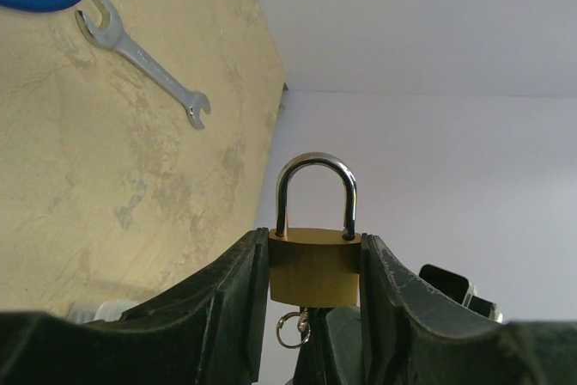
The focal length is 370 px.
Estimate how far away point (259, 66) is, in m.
0.708
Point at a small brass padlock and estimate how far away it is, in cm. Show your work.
Pixel: (312, 253)
Endpoints: (314, 153), (314, 307)
Span in the image = 307 - 153 = 154 px
True span ≈ 6.0 cm
Depth = focal length · true span / span in the image = 370 · 6.0 / 154 = 14.4 cm
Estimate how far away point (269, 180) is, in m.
0.807
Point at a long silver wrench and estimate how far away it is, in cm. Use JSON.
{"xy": [106, 34], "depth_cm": 33.2}
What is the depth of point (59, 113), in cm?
30.2
